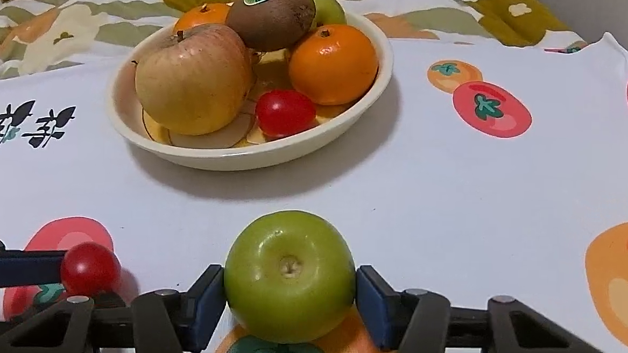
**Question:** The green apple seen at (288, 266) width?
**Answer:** roughly 4.4 centimeters

